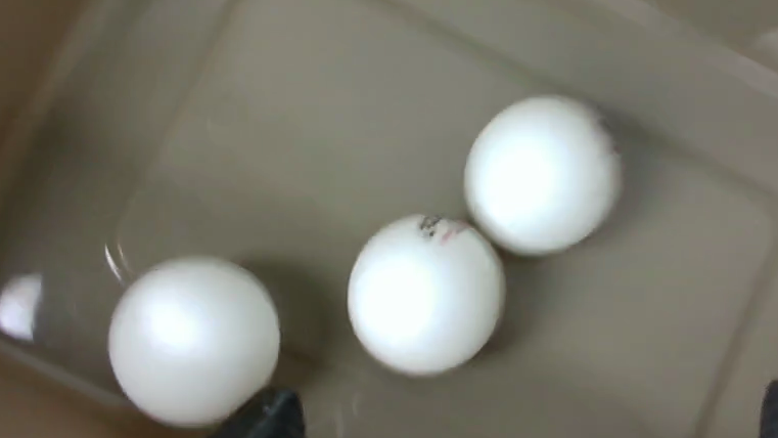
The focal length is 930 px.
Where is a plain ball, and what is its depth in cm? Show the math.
Location: (193, 326)
Endpoints: (126, 393), (260, 284)
Size in pixels = √((260 - 126)² + (393 - 284)²) = 173 px
Real size ≈ 4.0 cm
Depth = focal length · real size / size in pixels = 930 · 4.0 / 173 = 21.5 cm
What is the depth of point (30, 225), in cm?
24.3
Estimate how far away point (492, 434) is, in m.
0.253
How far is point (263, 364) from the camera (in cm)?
22.3
